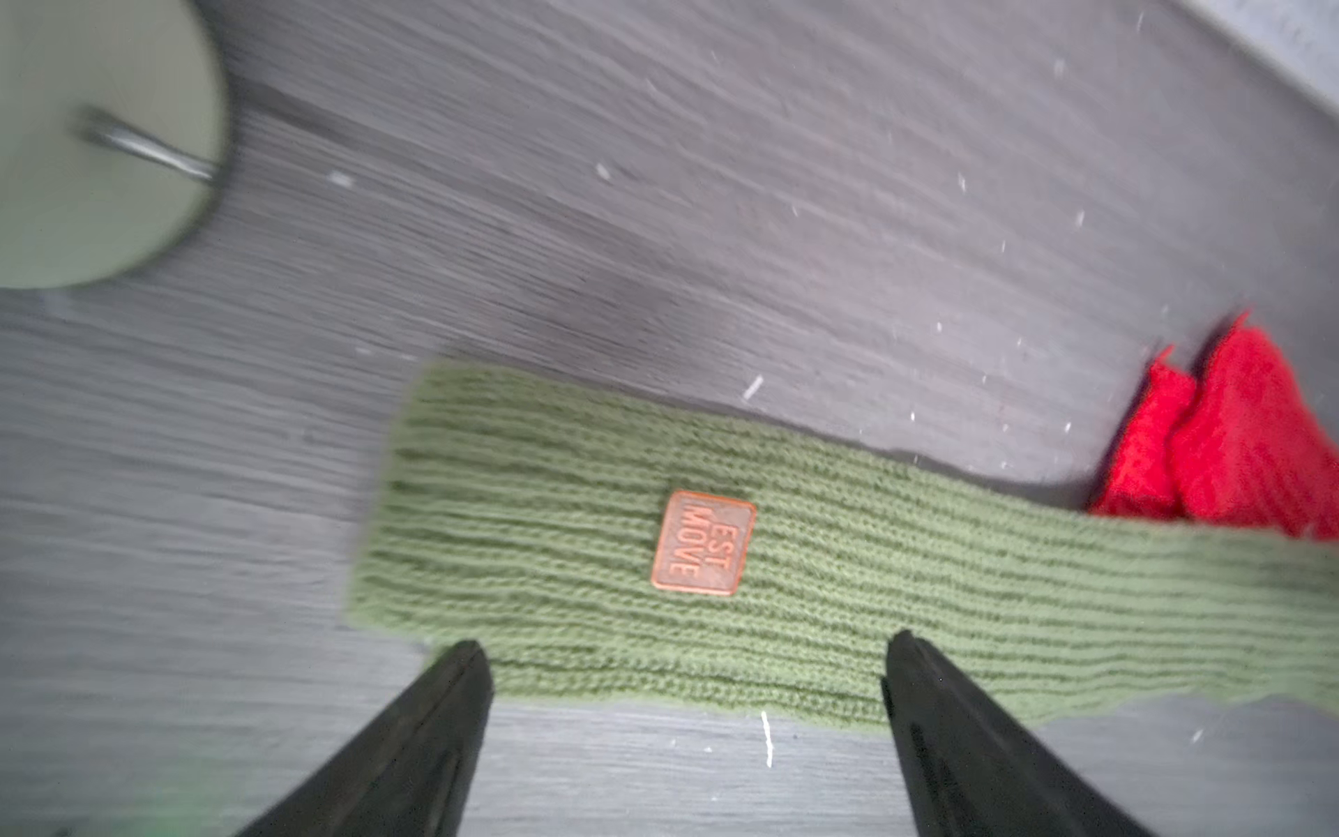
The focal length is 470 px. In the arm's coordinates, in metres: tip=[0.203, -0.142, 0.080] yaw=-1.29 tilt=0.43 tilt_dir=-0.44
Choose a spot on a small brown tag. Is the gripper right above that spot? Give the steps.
Small brown tag: pixel (708, 524)
Where the gripper would land: (621, 535)
Error right in the picture: about 0.028 m
Error up in the picture: about 0.003 m
Picture right, in the arm's axes = (cos(yaw), sin(yaw)) = (cos(-1.29), sin(-1.29)) = (0.277, -0.961)
Picture up, in the arm's axes = (-sin(yaw), cos(yaw)) = (0.961, 0.277)
Move = error right * picture right + error up * picture up = 0.028 * (0.277, -0.961) + 0.003 * (0.961, 0.277) = (0.011, -0.026) m
New position = tip + move = (0.203, -0.142) + (0.011, -0.026) = (0.214, -0.168) m
Distance to move = sqrt(0.011^2 + (-0.026)^2) = 0.028 m
Lined up (within 0.02 m)? 0.028 >= 0.02, so no
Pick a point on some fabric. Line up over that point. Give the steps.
Fabric: pixel (1085, 612)
Where the gripper would land: (621, 535)
Error right in the picture: about 0.221 m
Error up in the picture: about -0.062 m
Picture right, in the arm's axes = (cos(yaw), sin(yaw)) = (cos(-1.29), sin(-1.29)) = (0.277, -0.961)
Picture up, in the arm's axes = (-sin(yaw), cos(yaw)) = (0.961, 0.277)
Move = error right * picture right + error up * picture up = 0.221 * (0.277, -0.961) + (-0.062) * (0.961, 0.277) = (0.002, -0.230) m
New position = tip + move = (0.203, -0.142) + (0.002, -0.230) = (0.205, -0.372) m
Distance to move = sqrt(0.002^2 + (-0.230)^2) = 0.230 m
Already lined up (within 0.02 m)? 0.230 >= 0.02, so no
